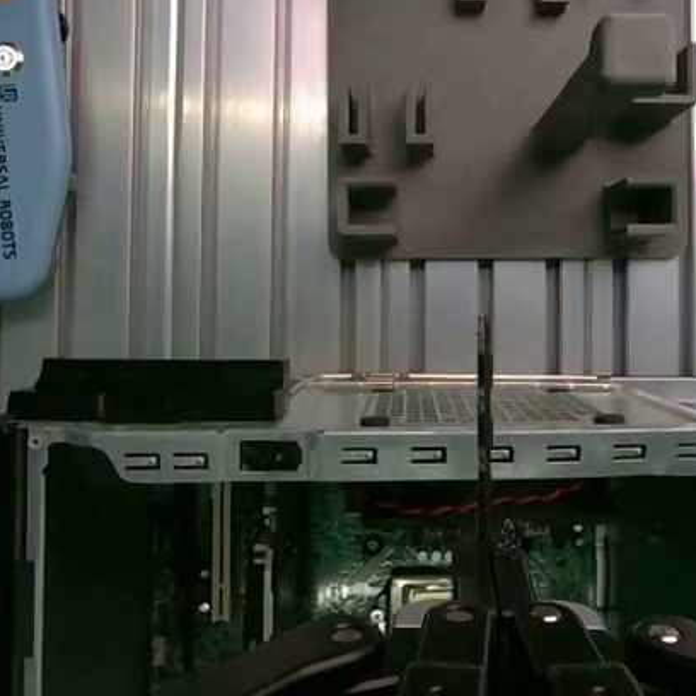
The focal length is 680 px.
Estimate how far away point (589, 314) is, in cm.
39.4
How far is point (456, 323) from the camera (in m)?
0.389
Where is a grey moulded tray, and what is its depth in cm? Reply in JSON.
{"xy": [512, 60], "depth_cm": 38.9}
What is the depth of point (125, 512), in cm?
31.6
